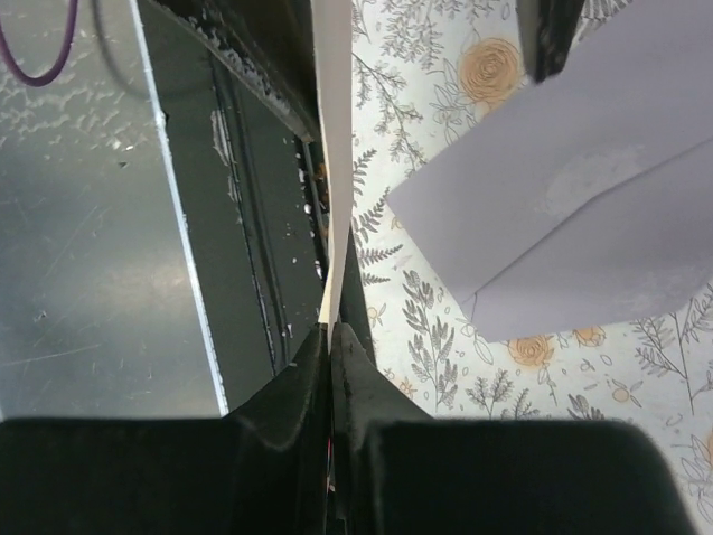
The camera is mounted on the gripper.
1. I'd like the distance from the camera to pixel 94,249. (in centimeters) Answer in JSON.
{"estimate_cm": 46.4}
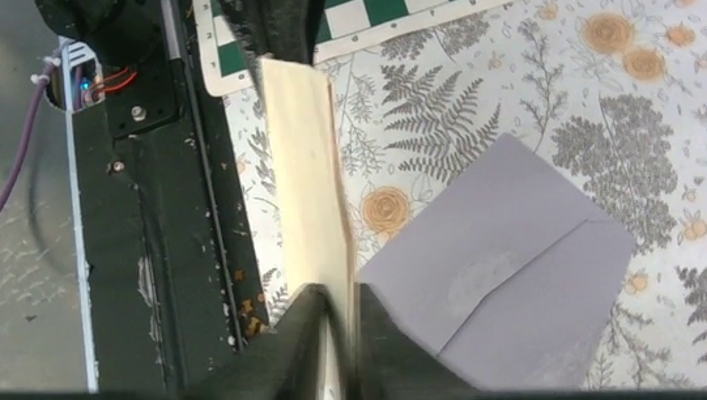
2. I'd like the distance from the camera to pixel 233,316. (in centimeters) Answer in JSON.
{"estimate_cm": 45.4}
